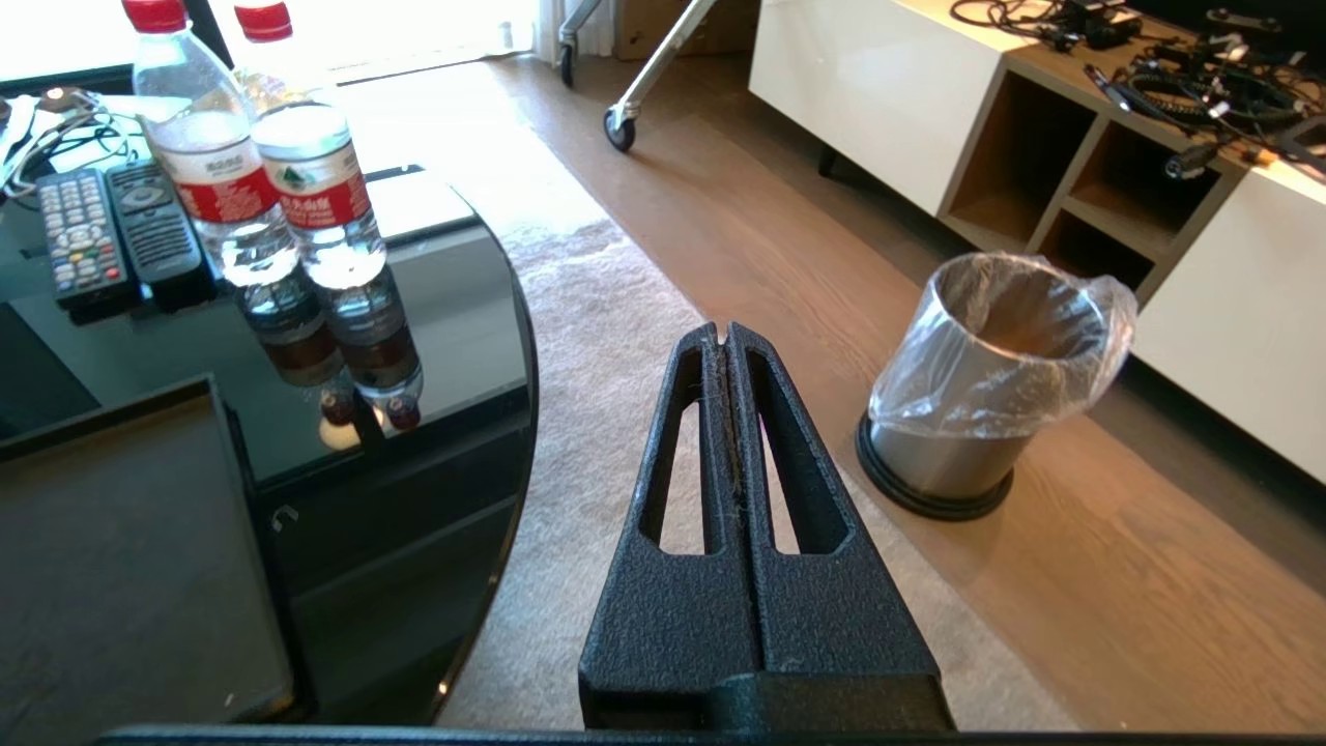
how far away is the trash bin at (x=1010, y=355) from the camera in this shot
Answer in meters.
0.727
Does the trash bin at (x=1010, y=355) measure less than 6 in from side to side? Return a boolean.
False
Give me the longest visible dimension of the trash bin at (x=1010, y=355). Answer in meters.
0.362
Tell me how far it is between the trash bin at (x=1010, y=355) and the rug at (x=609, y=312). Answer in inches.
26.3
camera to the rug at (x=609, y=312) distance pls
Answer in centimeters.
119.4
